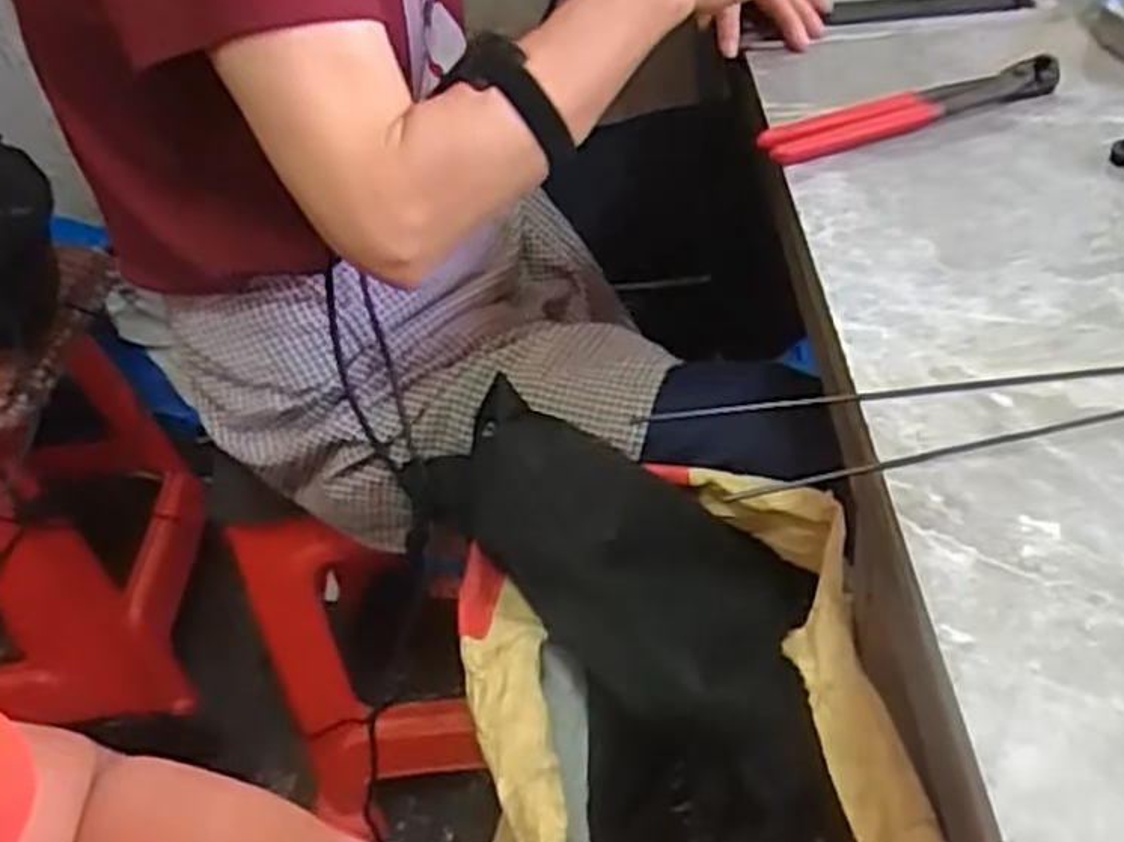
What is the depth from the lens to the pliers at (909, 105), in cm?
65.9
